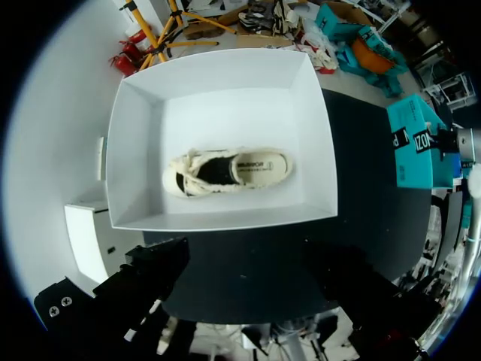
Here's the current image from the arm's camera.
Find the true width of the shoe. Report lengths in centimetres.

6.8 cm

Tell me the distance between the camera and the shoebox located at x=234, y=98. Report lengths in centimetres.

33.8 cm

Looking at this photo, what's the depth of the shoe (centimetres)?

27.9 cm

